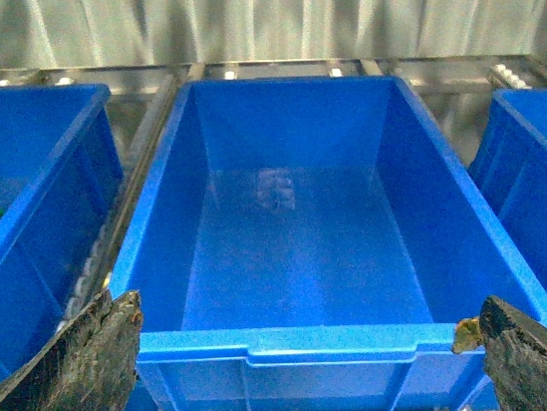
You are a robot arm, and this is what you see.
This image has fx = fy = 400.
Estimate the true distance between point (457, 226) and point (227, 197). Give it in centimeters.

41.0 cm

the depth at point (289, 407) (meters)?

0.384 m

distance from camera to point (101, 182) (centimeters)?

63.5 cm

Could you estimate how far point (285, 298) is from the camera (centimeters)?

54.1 cm

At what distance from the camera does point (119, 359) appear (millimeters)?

88 mm

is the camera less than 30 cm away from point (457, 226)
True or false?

False

